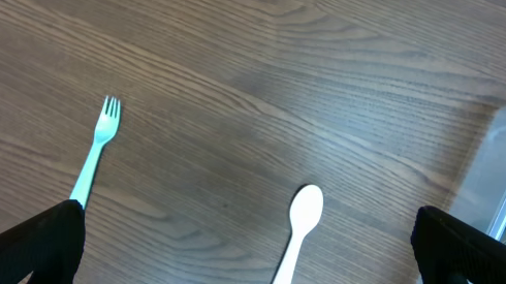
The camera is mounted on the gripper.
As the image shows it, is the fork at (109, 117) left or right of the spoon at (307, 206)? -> left
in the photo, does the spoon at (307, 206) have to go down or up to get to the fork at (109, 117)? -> up
